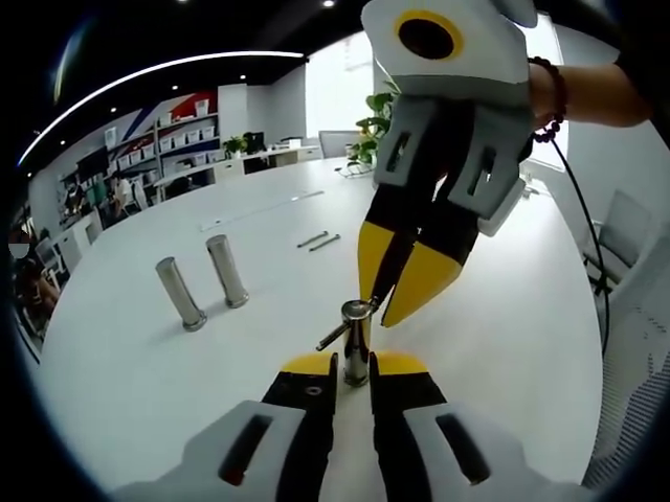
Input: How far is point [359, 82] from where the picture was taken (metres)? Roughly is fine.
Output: Around 2.66 m.
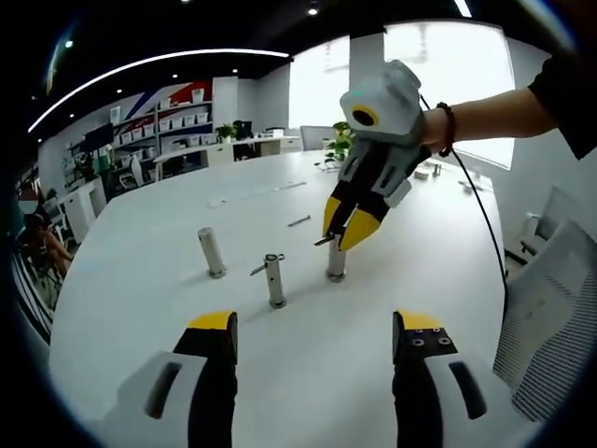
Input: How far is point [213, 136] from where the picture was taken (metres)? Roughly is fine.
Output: Around 4.13 m.
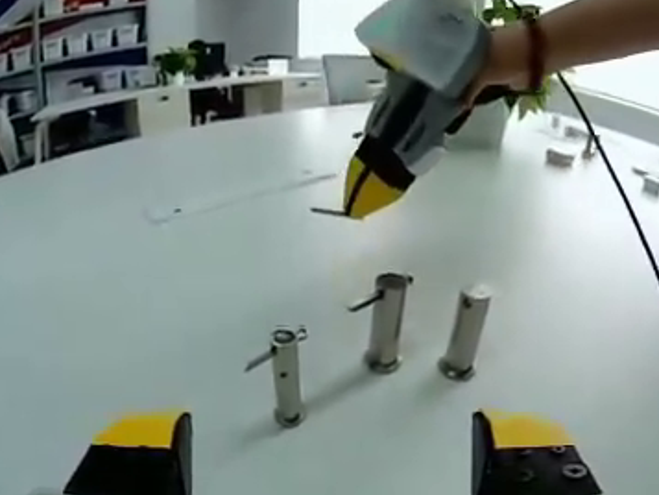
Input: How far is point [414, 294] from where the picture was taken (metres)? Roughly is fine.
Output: Around 0.33 m.
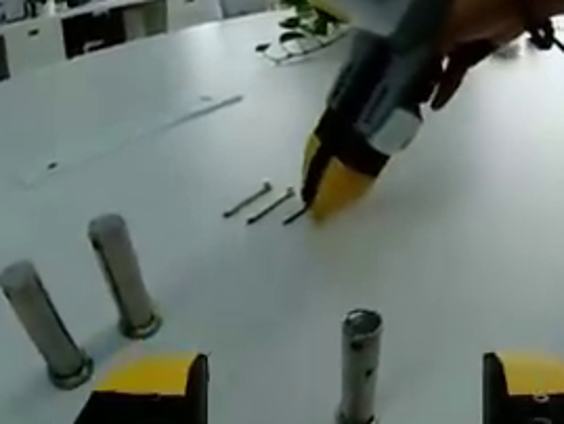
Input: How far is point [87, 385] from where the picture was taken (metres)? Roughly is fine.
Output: Around 0.20 m.
